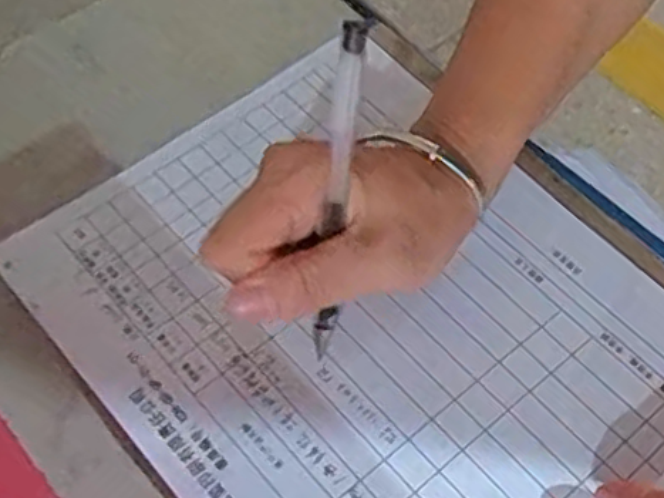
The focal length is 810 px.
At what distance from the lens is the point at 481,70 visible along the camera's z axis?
1.137ft

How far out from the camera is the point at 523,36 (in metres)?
0.343

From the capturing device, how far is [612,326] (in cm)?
33.7

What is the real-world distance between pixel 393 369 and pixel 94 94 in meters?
0.228

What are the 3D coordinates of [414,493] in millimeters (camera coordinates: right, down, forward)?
(32, 96, 312)

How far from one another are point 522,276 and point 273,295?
117 millimetres

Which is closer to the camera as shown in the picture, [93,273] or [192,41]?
[93,273]

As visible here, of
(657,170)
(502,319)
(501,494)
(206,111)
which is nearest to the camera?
(501,494)

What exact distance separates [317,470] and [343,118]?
0.448ft

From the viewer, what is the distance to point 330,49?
44.9 centimetres

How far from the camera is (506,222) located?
37.0 centimetres

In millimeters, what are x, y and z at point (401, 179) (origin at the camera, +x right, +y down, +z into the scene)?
(28, -26, 318)

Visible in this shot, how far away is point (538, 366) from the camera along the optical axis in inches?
13.13

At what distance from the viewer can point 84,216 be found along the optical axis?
414 millimetres

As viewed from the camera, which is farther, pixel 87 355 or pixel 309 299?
pixel 87 355

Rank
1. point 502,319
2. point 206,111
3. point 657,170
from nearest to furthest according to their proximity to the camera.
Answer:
1. point 502,319
2. point 206,111
3. point 657,170

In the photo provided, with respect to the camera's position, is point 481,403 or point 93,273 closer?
point 481,403

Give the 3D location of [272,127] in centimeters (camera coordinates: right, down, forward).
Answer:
(-2.7, -5.9, 43.1)

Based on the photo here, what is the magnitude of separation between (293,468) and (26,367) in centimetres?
13.1

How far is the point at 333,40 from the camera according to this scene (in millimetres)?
455

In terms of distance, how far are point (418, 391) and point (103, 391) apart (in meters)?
0.131

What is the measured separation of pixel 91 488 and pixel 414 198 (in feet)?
0.580

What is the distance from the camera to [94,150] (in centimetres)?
43.9
